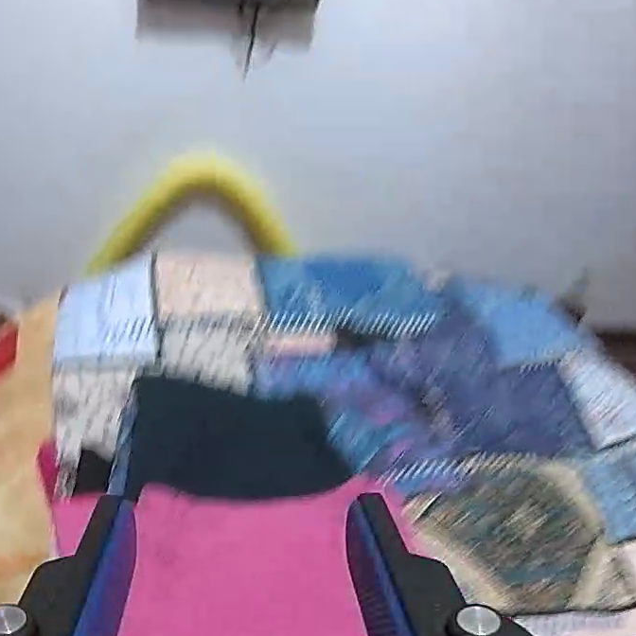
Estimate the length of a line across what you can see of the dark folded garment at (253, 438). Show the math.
Real span ≈ 18.0 cm
Opposite edges: (122, 437), (330, 439)
Span in the image = √((330 - 122)² + (439 - 437)²) = 208 px
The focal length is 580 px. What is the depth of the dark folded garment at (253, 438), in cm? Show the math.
Distance = focal length × real span / span in the image = 580 × 18.0 / 208 = 50.2 cm
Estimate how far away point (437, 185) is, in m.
1.51
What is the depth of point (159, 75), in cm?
126.7
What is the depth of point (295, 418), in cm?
51.9
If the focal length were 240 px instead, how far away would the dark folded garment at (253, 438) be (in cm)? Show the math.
Distance = focal length × real span / span in the image = 240 × 18.0 / 208 = 20.8 cm
